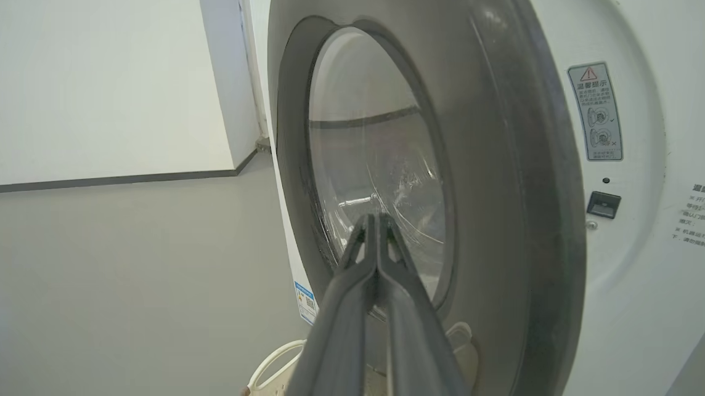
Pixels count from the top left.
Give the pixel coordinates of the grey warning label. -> x=596, y=111
